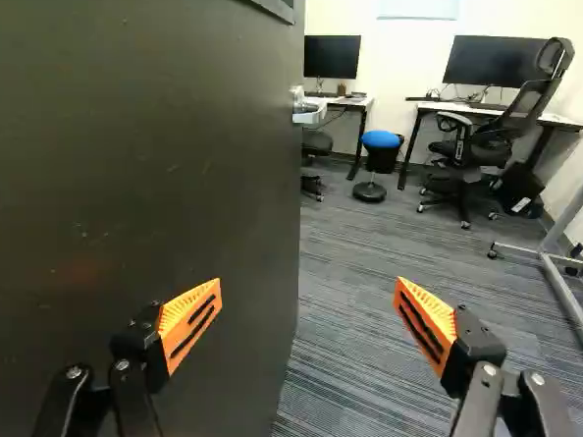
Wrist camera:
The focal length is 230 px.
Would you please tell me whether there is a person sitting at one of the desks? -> No, nobody is sitting there.
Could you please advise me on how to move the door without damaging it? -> Hold it by its handle and swing it slowly and gently.
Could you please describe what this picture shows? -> An open dark door leads into an office with desks, monitors, chairs and a striped grey carpet, with two orange-tipped gripper fingers in the foreground.
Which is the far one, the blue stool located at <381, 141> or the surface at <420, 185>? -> the surface at <420, 185>
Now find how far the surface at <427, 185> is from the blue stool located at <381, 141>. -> About 0.89 m apart.
